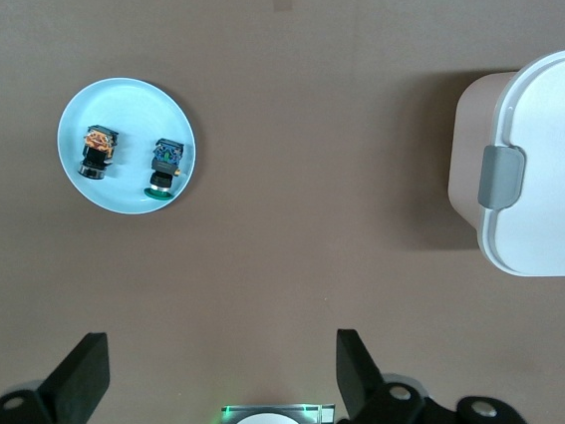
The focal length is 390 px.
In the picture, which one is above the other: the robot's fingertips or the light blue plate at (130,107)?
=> In the picture, the light blue plate at (130,107) is above the robot's fingertips.
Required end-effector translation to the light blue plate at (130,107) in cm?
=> Go 15.0 cm to the left, 14.4 cm up and 36.5 cm forward.
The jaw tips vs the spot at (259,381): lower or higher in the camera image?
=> The jaw tips are higher in the camera image.
